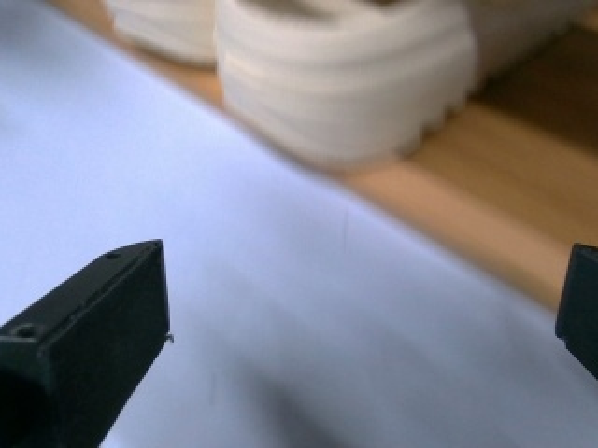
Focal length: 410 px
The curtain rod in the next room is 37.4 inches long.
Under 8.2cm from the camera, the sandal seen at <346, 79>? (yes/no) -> no
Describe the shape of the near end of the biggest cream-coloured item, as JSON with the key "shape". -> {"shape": "rounded"}
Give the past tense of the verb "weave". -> Wove
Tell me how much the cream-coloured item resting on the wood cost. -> I can't tell its price from the photo.
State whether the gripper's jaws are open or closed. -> Open
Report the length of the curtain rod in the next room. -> The curtain rod is 37.4 inches long.
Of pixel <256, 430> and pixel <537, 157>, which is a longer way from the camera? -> pixel <537, 157>
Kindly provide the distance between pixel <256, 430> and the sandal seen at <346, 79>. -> 12cm
